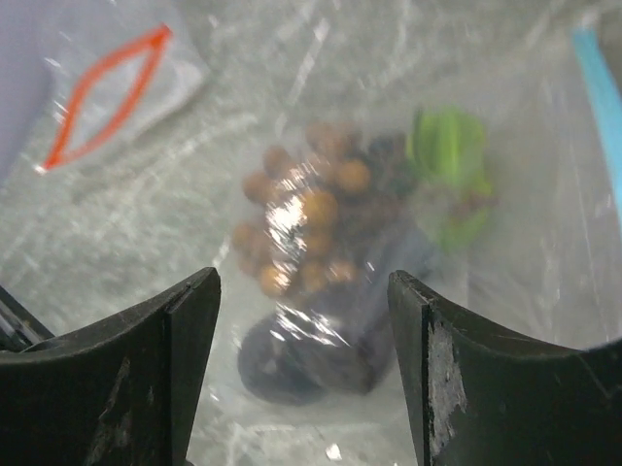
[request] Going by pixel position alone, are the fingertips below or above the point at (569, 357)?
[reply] In the camera image, the fingertips are above the point at (569, 357).
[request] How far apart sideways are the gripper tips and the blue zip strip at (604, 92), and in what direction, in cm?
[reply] 16.0 cm to the right.
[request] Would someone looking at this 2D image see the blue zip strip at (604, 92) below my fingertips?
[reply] No.
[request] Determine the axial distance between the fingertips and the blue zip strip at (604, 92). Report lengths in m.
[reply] About 0.110 m along the axis.
